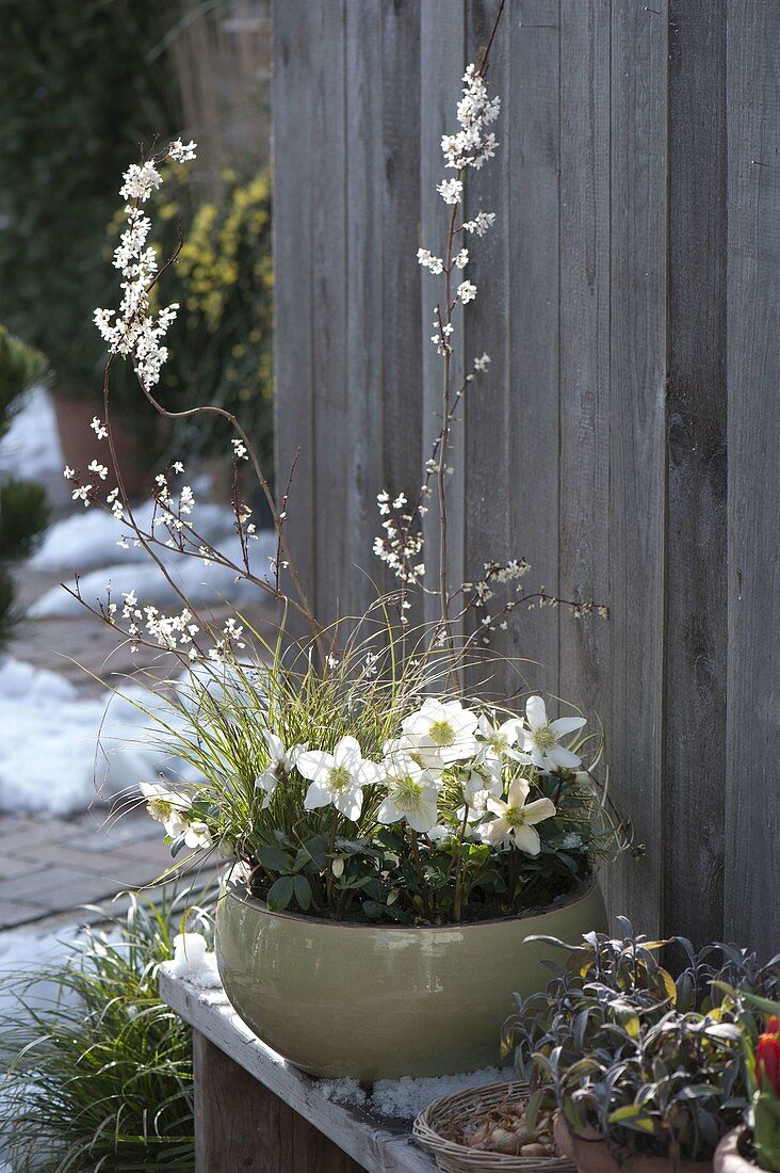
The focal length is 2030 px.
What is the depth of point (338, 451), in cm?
270.4
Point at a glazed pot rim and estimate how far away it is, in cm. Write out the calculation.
Location: (418, 928)
Edges: (224, 893), (590, 893)
Size in pixels = 590 − 224 = 366 px
Actual size ≈ 33.2 cm
Depth = focal length × actual size ÷ size in pixels = 2030 × 33.2 ÷ 366 = 184.1 cm
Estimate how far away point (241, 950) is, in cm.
183.6
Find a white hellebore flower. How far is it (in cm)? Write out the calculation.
Location: (338, 776)
Edges: (299, 773), (382, 775)
Size in pixels = √((382 − 299)² + (775 − 773)²) = 83 px
Actual size ≈ 7.2 cm
Depth = focal length × actual size ÷ size in pixels = 2030 × 7.2 ÷ 83 = 176.1 cm
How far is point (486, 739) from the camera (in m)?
1.83
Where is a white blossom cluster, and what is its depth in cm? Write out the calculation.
Location: (453, 189)
Edges: (441, 353), (476, 69)
Size in pixels = √((476 − 441)² + (353 − 69)²) = 286 px
Actual size ≈ 28.6 cm
Depth = focal length × actual size ÷ size in pixels = 2030 × 28.6 ÷ 286 = 203.0 cm
